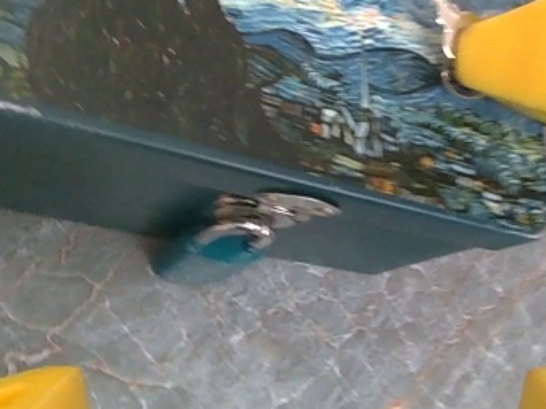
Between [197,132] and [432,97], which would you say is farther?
[432,97]

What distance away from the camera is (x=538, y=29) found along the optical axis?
0.15m

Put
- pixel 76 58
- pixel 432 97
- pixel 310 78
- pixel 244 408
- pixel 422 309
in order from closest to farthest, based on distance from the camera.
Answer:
1. pixel 76 58
2. pixel 310 78
3. pixel 432 97
4. pixel 244 408
5. pixel 422 309

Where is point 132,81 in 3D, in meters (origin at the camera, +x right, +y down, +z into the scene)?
(-0.028, -0.025, 0.128)

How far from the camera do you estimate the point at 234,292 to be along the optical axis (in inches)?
8.31

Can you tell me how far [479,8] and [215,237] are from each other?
0.363ft

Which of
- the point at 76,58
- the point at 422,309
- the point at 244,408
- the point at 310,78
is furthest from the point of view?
the point at 422,309

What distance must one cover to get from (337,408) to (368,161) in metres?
0.10

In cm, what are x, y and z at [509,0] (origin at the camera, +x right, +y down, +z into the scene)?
(8.0, -6.9, 20.6)

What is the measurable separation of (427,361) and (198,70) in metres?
0.16

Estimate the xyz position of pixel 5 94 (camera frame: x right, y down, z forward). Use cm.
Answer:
(-4.8, -2.0, 11.4)

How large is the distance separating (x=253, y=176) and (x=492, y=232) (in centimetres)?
7.6

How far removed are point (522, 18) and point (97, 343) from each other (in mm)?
146

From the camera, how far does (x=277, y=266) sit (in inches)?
8.73

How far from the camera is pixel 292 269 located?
22.5 cm

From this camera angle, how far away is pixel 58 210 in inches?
7.04

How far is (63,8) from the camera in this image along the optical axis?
124 millimetres

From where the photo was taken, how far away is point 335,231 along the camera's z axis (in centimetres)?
18.4

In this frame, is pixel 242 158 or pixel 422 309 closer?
pixel 242 158

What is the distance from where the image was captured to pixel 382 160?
15.7cm

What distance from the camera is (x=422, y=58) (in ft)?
0.58

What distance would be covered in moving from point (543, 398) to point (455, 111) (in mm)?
105

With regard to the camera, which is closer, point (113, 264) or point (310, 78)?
point (310, 78)
